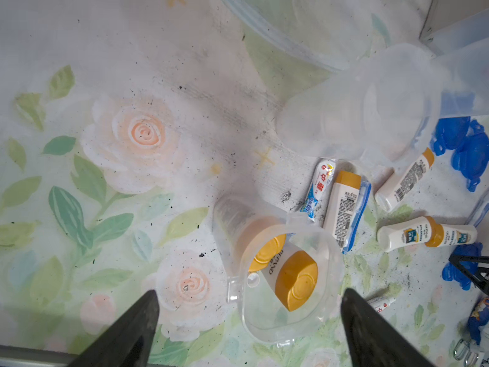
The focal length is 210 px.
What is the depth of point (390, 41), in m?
0.316
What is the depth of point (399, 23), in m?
0.318
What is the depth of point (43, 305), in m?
0.210
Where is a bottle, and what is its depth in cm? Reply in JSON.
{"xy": [390, 194], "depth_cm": 31.9}
